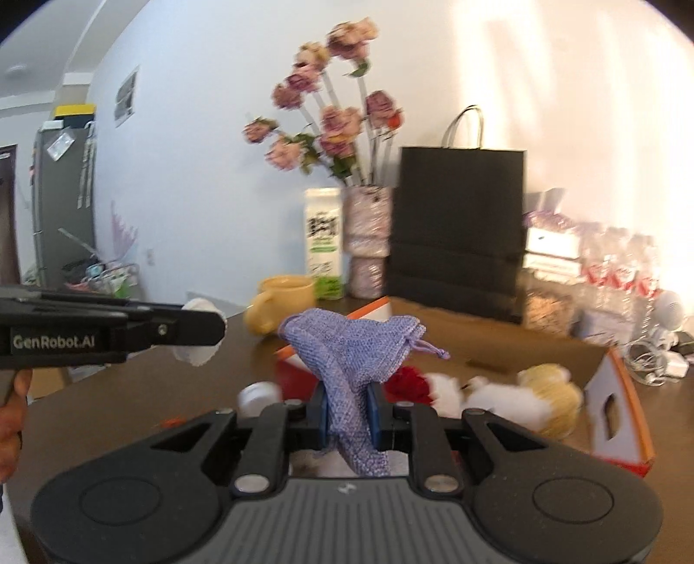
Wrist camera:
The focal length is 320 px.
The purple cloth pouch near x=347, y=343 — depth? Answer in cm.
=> approximately 16.7 cm
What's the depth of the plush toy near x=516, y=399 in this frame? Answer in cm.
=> approximately 25.5 cm
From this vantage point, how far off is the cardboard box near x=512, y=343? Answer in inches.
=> approximately 14.9 in
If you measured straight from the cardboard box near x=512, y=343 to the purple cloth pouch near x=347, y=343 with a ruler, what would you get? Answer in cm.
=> approximately 30.0 cm
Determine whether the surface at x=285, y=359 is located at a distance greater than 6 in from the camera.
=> yes
